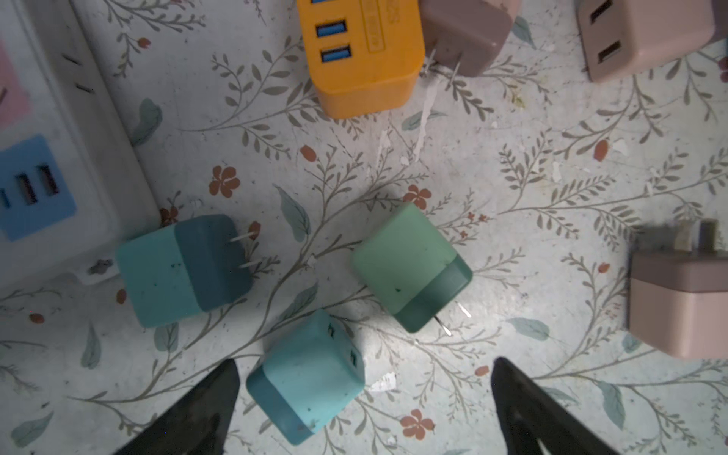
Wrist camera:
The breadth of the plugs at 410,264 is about 4.0 centimetres.
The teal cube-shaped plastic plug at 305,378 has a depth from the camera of 11.6 centimetres.
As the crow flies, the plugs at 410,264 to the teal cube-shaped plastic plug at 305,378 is 6.8 centimetres.
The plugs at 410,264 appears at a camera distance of 11.6 centimetres.
